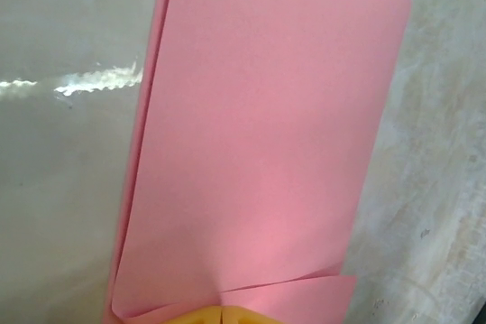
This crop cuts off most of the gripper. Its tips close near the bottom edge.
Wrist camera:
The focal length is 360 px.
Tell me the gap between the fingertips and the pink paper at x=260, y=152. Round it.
2 in
